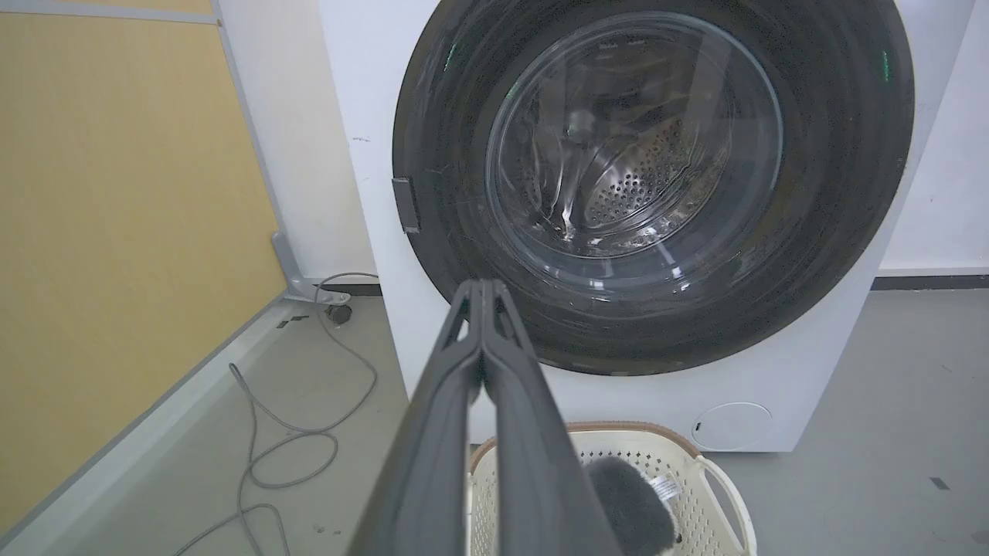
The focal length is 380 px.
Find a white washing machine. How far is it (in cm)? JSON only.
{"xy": [637, 155], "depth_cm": 43.5}
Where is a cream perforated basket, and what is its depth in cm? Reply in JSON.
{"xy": [647, 445], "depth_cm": 50.5}
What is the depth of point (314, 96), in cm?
92.2
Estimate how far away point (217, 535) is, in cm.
57.8
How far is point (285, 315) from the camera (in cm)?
113.7
